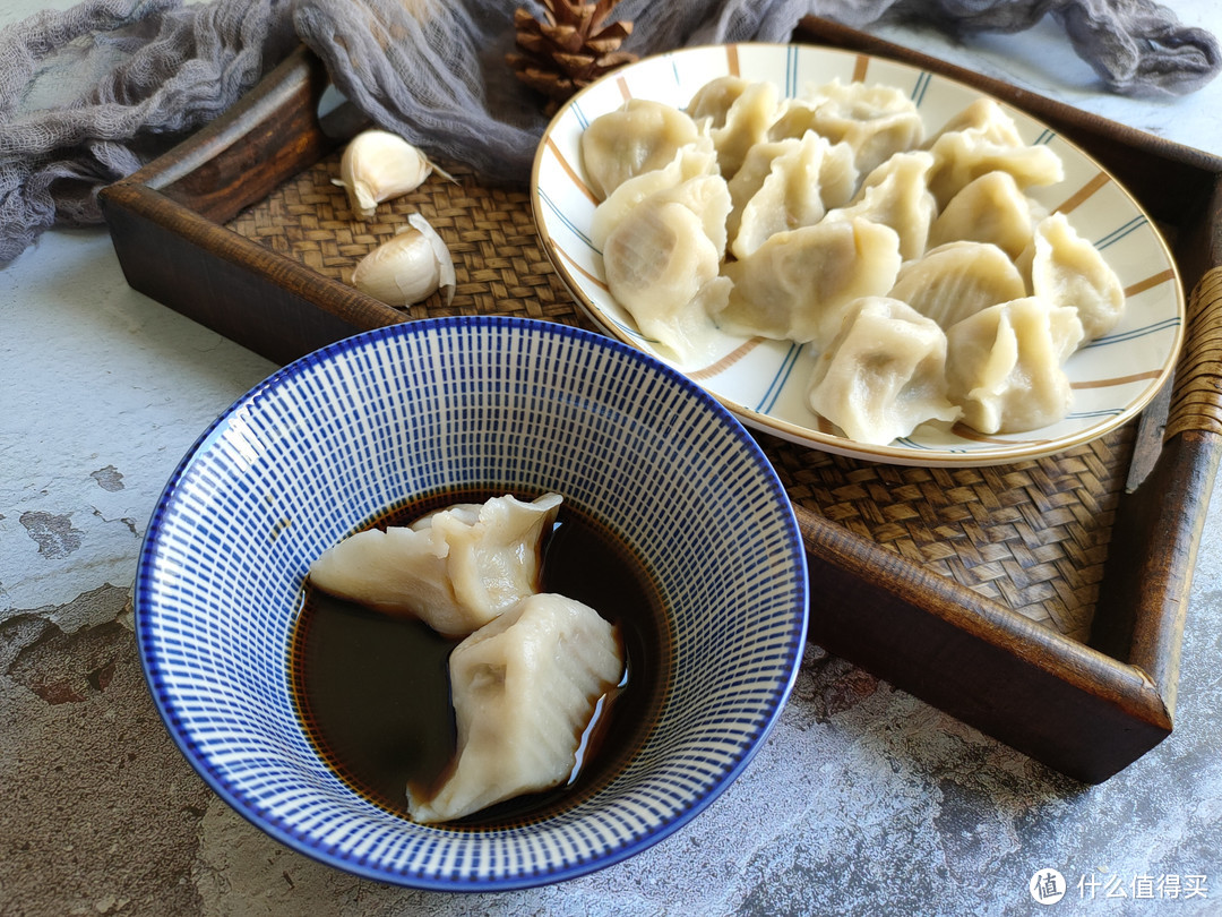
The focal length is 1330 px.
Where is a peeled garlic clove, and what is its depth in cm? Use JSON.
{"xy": [407, 266], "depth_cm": 39.5}
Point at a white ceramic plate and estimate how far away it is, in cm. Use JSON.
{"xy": [788, 362], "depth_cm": 40.2}
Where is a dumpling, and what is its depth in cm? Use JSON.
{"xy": [444, 563], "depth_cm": 30.5}
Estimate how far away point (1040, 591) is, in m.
0.356
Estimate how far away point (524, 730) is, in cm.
28.3
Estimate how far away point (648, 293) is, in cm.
38.9
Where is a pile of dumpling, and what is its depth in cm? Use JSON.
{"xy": [852, 248], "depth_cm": 39.5}
